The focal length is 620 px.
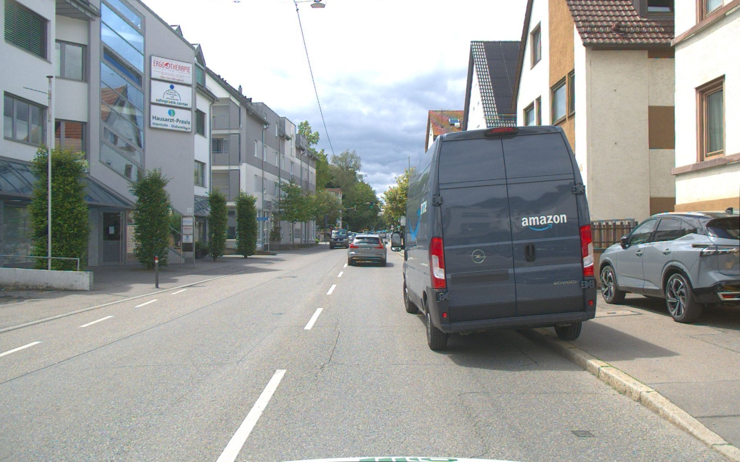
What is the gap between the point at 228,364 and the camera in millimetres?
7500

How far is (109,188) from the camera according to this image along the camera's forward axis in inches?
1074

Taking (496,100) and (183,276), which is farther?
(496,100)

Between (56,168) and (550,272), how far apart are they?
53.6ft

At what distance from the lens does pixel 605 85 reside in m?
20.4

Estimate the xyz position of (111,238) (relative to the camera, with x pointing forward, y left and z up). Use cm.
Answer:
(2973, 1262, -53)

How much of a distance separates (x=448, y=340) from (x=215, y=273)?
64.3 feet

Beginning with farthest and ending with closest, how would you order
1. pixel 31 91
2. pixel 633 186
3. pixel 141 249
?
pixel 141 249 → pixel 31 91 → pixel 633 186

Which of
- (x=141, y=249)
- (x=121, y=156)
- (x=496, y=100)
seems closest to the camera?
(x=141, y=249)

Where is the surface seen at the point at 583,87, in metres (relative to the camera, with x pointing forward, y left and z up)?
(20.70, -6.89, 4.45)

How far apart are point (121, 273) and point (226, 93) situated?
100 ft

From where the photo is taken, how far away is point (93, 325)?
11.3 meters

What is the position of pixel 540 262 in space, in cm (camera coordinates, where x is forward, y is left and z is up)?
(747, -198, -40)

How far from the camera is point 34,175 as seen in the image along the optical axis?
22.3 meters

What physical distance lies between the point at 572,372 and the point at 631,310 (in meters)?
4.23

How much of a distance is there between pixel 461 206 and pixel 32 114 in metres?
21.3

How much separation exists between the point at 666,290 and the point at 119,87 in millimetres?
29473

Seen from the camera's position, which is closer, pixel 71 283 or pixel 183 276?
pixel 71 283

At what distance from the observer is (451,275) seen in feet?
24.5

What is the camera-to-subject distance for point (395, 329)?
1015 centimetres

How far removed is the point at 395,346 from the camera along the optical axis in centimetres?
870

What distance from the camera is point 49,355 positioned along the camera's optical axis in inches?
331

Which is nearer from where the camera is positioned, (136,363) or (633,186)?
(136,363)
